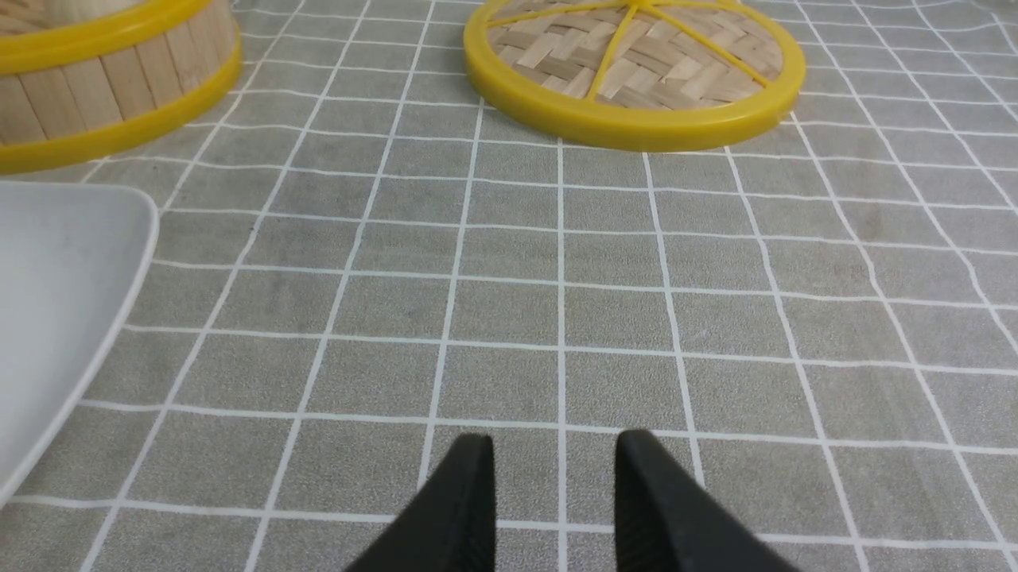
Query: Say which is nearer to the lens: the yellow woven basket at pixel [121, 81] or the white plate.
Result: The nearer one is the white plate.
